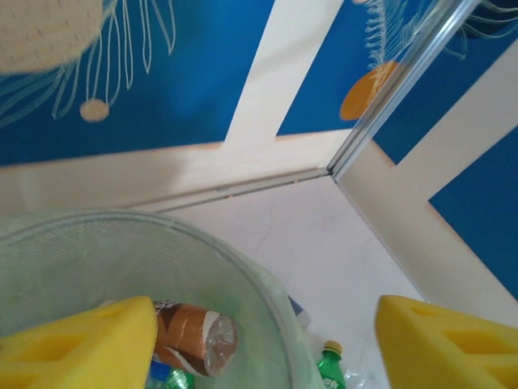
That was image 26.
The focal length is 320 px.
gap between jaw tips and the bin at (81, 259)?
25.0 cm

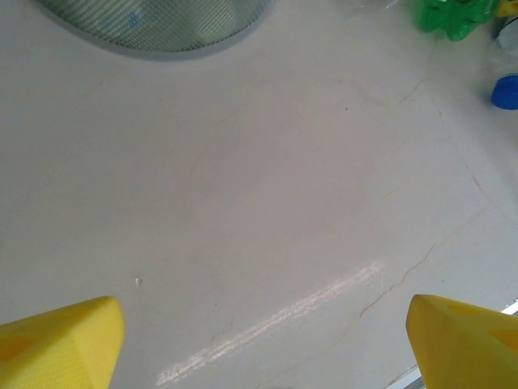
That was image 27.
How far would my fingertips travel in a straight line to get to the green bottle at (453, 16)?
30.2 cm

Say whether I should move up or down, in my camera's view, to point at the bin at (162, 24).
Up

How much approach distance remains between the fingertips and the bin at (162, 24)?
14.9 cm

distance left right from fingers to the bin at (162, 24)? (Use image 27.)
Left: 6.2 cm

